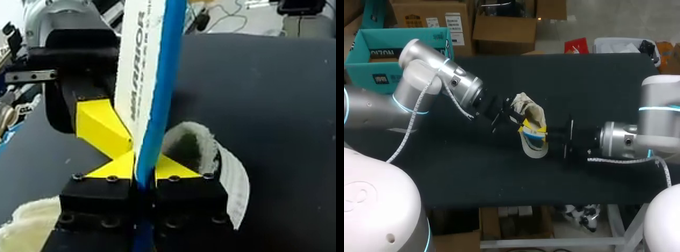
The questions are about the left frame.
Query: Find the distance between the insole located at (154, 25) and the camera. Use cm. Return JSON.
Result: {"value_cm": 8.3}
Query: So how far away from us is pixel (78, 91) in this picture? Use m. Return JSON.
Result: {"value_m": 0.148}
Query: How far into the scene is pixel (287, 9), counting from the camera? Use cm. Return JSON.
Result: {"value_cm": 82.1}
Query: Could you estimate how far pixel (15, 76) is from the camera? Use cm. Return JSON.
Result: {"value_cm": 15.8}
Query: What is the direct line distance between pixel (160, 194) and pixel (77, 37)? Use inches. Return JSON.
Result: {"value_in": 6.1}
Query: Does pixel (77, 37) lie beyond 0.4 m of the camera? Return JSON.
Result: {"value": false}
